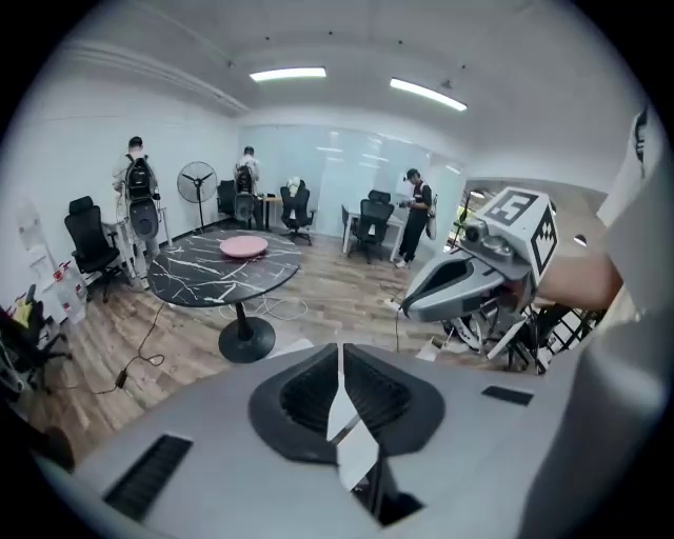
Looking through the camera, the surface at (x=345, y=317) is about 5 ft away.
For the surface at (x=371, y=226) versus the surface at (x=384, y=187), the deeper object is the surface at (x=384, y=187).
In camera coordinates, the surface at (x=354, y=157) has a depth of 9 ft.
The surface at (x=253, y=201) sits 7 ft from the camera.
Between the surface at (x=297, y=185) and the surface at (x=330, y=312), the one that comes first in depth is the surface at (x=330, y=312).
